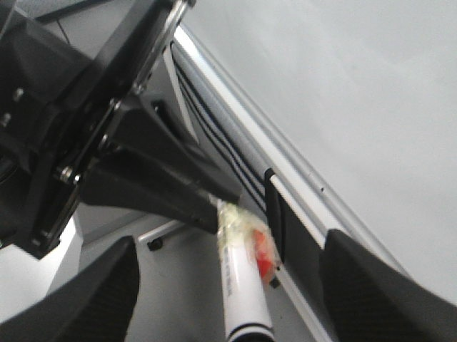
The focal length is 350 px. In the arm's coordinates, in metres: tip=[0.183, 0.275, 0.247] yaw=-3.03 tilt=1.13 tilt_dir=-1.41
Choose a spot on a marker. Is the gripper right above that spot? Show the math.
Marker: at (242, 285)
Where the gripper would land: (235, 268)
Gap right in the picture ≈ 0.002 m
Gap up in the picture ≈ -0.007 m
Picture right, in the arm's axes = (cos(yaw), sin(yaw)) = (cos(-3.03), sin(-3.03)) = (-0.994, -0.111)
Picture up, in the arm's axes = (-sin(yaw), cos(yaw)) = (0.111, -0.994)
Move = gap right · picture right + gap up · picture up = 0.002 · (-0.994, -0.111) + (-0.007) · (0.111, -0.994) = (-0.003, 0.007) m
New position = tip + move = (0.183, 0.275) + (-0.003, 0.007) = (0.180, 0.282) m
Length of the move = √((-0.003)² + 0.007²) = 0.008 m
Lined up (within 0.02 m)? 0.008 < 0.02, so yes
